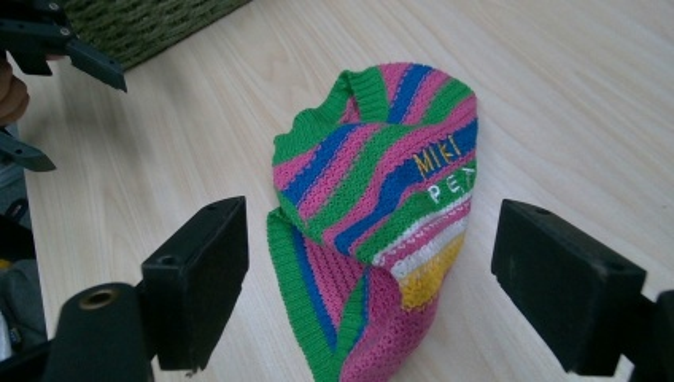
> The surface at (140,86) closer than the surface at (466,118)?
No.
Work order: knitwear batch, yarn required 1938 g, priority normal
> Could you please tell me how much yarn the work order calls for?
1938 g
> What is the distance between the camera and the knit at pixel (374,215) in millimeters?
186 mm.
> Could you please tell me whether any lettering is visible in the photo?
Yes, there is some lettering visible.
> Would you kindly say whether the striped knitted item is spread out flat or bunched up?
Folded and bunched up
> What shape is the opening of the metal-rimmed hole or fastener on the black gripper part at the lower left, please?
It is round, appearing as an oval from this angle.
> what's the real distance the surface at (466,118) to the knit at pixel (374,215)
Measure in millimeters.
91 mm.
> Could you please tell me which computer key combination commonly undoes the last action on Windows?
Ctrl+Z
